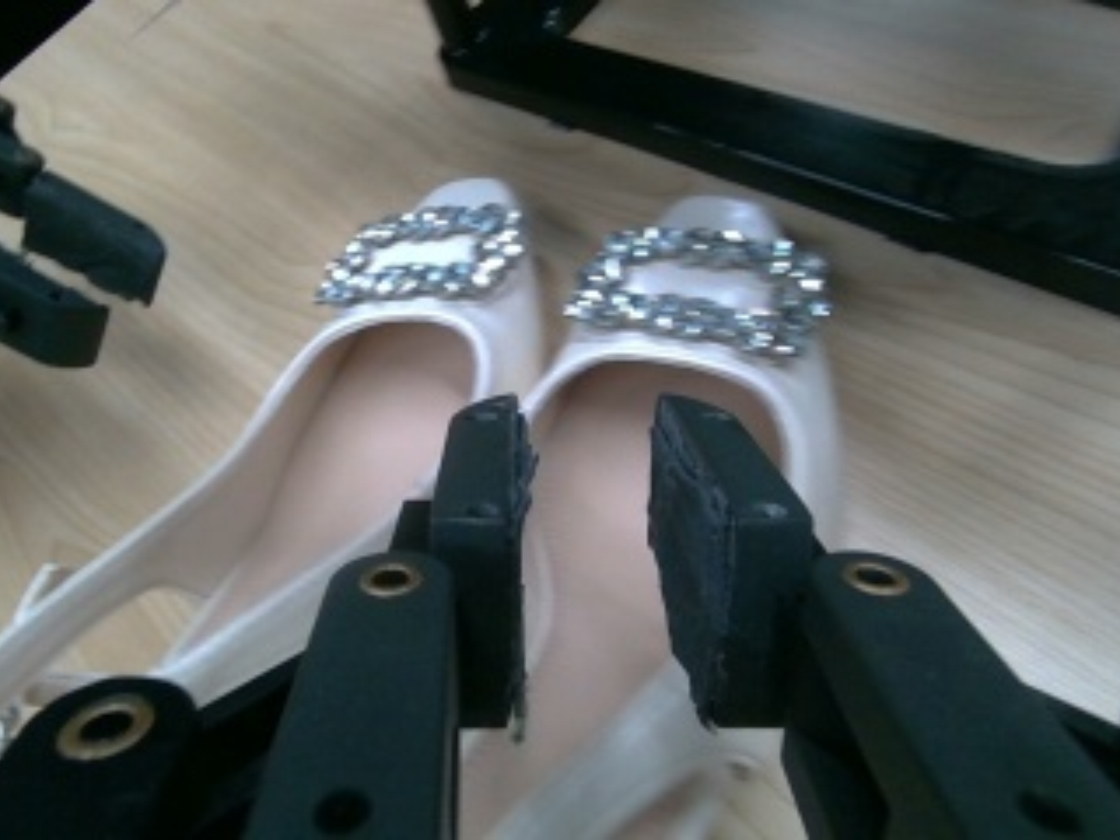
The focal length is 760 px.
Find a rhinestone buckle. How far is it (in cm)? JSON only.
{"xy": [768, 330], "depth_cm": 16.5}
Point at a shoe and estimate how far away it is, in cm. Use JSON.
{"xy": [428, 344], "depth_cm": 23.5}
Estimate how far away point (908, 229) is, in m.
0.209
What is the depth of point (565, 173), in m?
0.266
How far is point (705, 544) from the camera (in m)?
0.081
